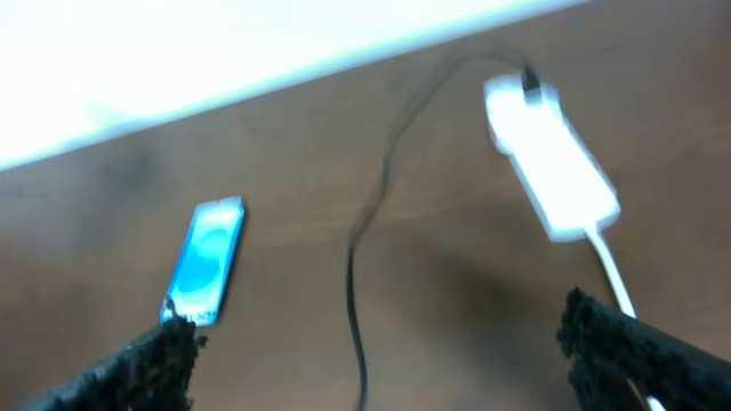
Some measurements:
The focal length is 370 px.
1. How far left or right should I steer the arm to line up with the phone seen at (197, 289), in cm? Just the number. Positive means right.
-18.3
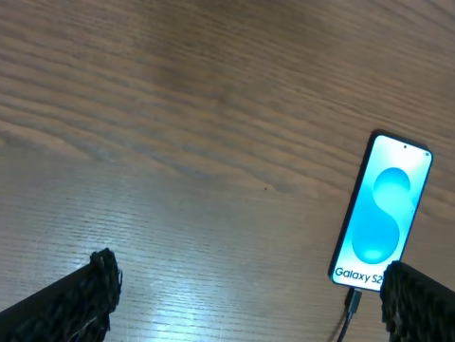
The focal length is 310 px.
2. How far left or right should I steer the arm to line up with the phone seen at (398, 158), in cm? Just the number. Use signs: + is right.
+15.0
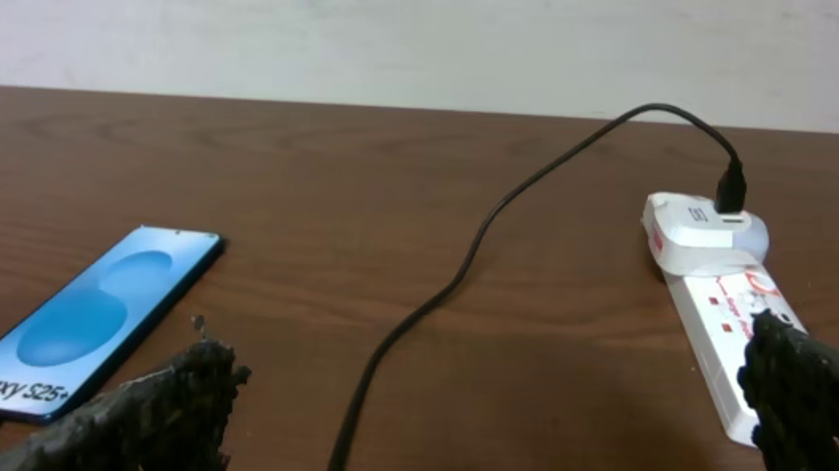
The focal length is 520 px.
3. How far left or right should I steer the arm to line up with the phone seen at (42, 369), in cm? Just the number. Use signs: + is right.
-23.2
